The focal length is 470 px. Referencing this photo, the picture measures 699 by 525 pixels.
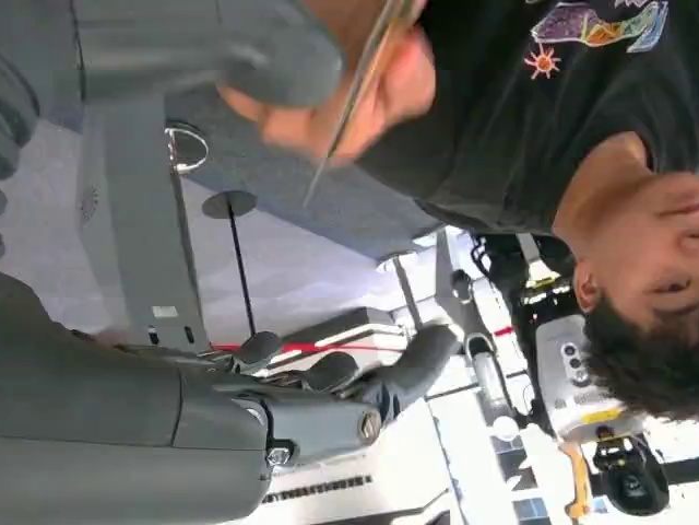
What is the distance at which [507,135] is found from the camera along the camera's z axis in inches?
23.13

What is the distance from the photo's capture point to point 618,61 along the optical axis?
0.599 metres

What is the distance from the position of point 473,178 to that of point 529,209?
8.4 cm

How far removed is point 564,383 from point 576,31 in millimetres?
1099

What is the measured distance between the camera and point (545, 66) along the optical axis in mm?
591

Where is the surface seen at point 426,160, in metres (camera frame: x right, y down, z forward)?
(0.095, -0.127, 0.598)

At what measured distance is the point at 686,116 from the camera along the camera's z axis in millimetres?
639

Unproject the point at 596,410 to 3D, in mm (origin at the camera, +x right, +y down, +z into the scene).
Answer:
(692, 416, 1360)

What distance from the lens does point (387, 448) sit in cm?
422.2

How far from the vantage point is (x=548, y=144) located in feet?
1.946

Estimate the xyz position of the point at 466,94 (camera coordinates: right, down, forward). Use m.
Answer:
(0.144, -0.207, 0.594)

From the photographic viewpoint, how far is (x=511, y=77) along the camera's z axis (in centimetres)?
58.4

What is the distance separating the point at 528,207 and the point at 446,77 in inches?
7.61

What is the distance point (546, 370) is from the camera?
1461mm

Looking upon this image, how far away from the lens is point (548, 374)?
1452 millimetres

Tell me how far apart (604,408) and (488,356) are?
1.159 feet

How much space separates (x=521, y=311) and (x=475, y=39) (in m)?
1.215
